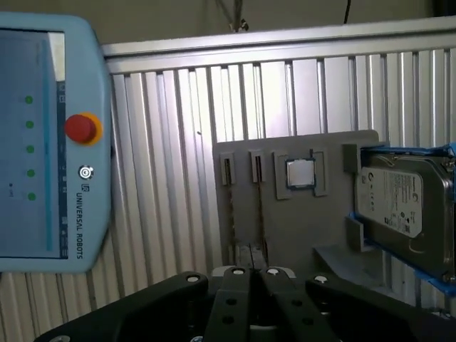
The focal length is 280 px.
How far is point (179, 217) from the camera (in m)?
0.36
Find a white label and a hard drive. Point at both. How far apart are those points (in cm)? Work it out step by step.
White label: pixel (390, 195), depth ≈ 27.7 cm
Hard drive: pixel (404, 206), depth ≈ 25.6 cm
Gap in the image plane ≈ 0.8 cm
Depth gap = 27.7 − 25.6 = 2.1 cm
Straight-line distance = √(gap in the image plane² + depth gap²) = √(0.8² + 2.1²) = 2.2 cm
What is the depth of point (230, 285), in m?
0.10
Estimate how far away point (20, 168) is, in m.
0.32
